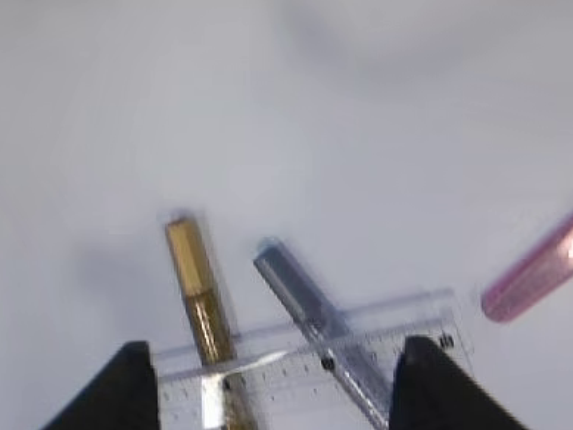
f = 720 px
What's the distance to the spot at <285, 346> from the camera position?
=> 12.6 in
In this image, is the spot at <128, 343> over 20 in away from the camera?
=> No
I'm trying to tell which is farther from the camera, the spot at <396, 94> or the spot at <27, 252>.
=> The spot at <27, 252>
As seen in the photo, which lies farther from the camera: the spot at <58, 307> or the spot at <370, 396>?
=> The spot at <58, 307>
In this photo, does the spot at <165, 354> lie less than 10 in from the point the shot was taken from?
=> No
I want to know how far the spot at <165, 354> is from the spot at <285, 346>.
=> 2.4 in
